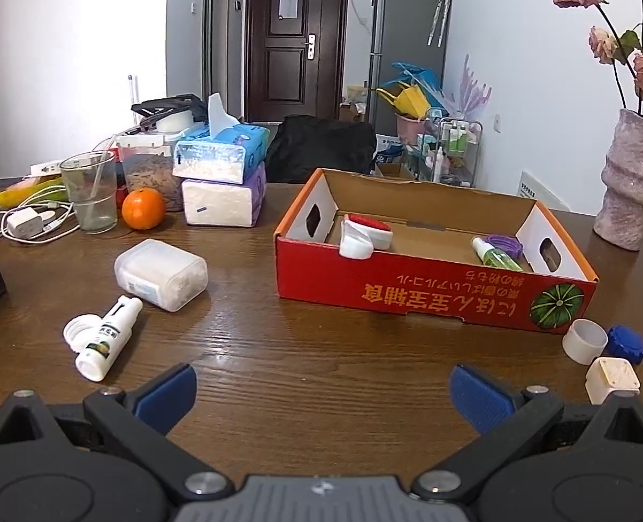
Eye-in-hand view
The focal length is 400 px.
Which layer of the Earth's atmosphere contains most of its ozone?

The stratosphere

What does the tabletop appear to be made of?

The tabletop appears to be made of dark brown wood.

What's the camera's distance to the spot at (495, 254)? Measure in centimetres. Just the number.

46.0

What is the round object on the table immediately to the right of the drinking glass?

An orange

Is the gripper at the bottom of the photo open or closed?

Open

